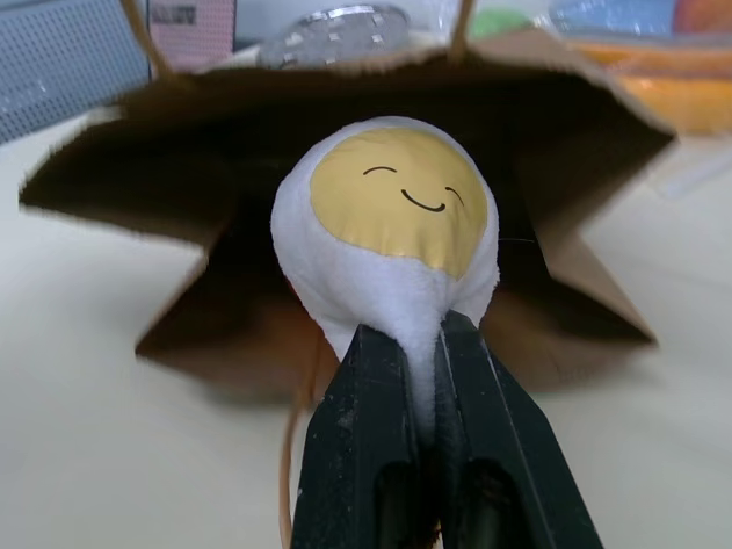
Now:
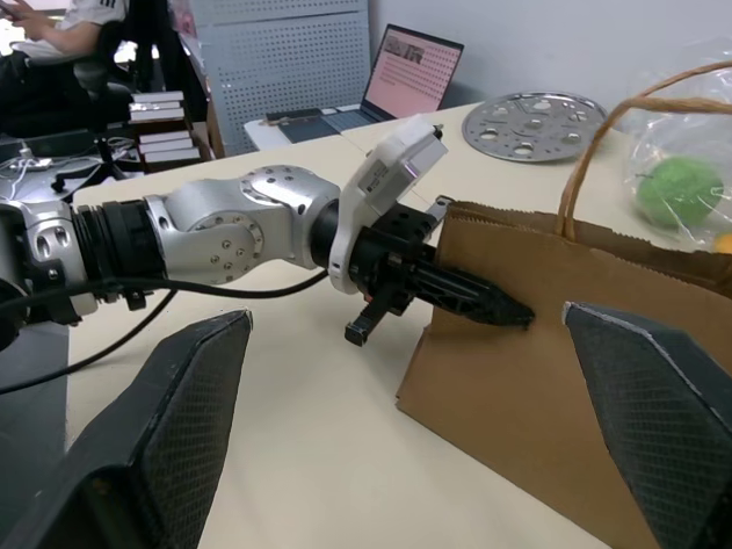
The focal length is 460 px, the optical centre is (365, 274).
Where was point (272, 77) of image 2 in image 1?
[23, 85]
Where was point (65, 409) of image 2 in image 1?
out of view
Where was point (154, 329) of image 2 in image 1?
out of view
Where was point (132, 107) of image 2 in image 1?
out of view
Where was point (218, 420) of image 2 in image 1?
on the gripper
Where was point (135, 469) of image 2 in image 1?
on the gripper
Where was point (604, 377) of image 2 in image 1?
on the gripper
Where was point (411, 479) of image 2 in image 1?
hidden
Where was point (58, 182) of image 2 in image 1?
out of view
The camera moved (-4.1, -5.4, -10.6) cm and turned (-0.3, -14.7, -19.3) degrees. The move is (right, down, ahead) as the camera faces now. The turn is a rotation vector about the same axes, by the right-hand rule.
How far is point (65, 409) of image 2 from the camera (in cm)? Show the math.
In image 1: out of view, so can't triangulate
Depth ≈ 32.7 cm
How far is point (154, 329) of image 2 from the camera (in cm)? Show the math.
In image 1: out of view, so can't triangulate
Depth ≈ 38.0 cm
